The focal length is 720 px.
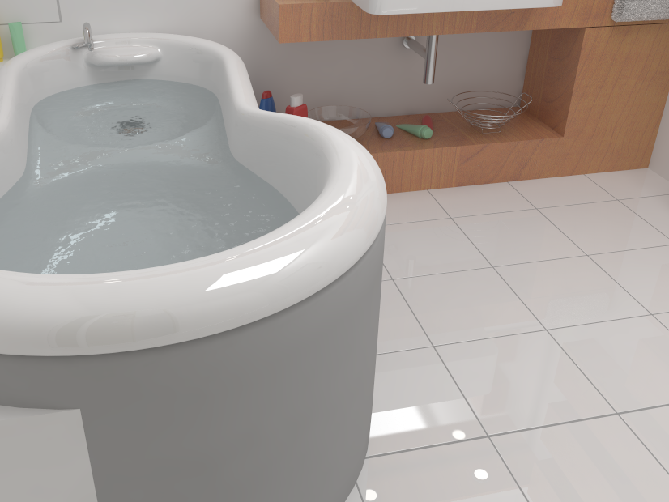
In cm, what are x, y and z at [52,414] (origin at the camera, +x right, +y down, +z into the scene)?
(-40, 23, 100)

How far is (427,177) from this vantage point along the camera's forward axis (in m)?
2.72

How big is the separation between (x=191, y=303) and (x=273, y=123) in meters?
0.81

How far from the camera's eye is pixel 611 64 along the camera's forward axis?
2684 millimetres

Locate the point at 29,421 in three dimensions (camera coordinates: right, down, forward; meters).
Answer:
(-0.43, 0.24, 0.99)

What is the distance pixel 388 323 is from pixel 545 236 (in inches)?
30.1

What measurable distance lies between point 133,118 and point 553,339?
136cm

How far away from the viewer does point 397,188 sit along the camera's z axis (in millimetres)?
2712

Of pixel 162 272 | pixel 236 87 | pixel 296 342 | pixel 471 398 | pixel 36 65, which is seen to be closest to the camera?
pixel 162 272

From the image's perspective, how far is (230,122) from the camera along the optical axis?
6.34 feet

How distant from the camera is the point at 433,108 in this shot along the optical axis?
298 centimetres

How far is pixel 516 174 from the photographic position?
282 centimetres

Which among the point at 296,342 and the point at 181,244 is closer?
the point at 296,342

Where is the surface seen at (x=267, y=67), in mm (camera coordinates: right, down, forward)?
(-254, -696, 2712)

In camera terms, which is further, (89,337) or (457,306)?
(457,306)

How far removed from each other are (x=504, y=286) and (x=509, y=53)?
1.20m

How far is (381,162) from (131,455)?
5.77 ft

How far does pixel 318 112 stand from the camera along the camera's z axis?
9.08 feet

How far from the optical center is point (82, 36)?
248 cm

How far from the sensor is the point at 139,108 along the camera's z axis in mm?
2206

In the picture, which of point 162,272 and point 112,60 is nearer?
point 162,272

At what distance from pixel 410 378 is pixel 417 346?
13 centimetres

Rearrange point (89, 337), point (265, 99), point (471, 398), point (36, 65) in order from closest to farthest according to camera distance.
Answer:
point (89, 337), point (471, 398), point (36, 65), point (265, 99)
